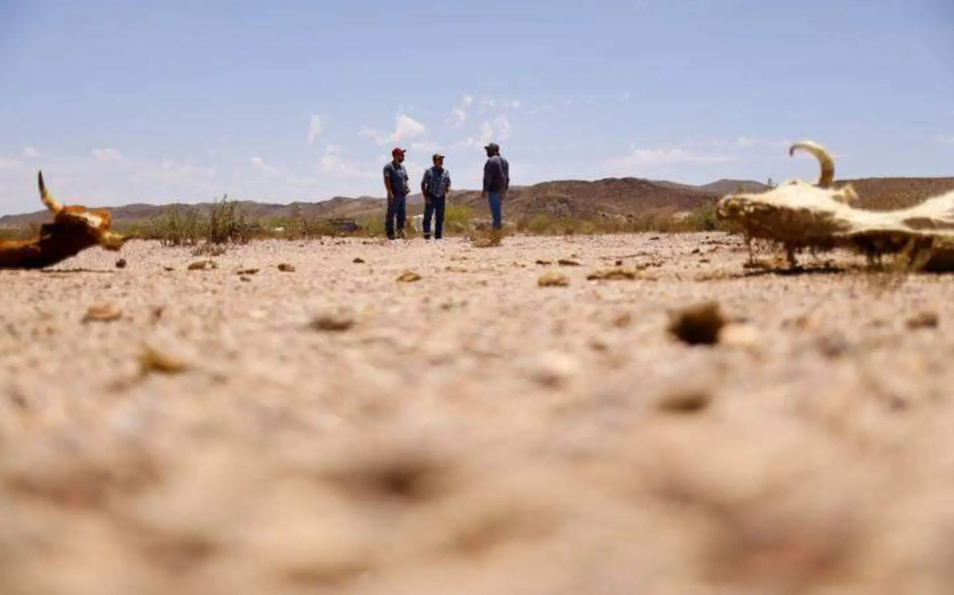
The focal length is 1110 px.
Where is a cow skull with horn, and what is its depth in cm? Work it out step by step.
Location: (793, 206)
Edges: (717, 218), (854, 190)
Apparent span = √((854 − 717)² + (218 − 190)²) = 140 px
True span ≈ 45.0 cm
Depth = focal length × true span / apparent span = 1110 × 45.0 / 140 = 356.8 cm
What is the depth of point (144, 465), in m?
2.37
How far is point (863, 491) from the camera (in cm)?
228.7
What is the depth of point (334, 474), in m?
2.34
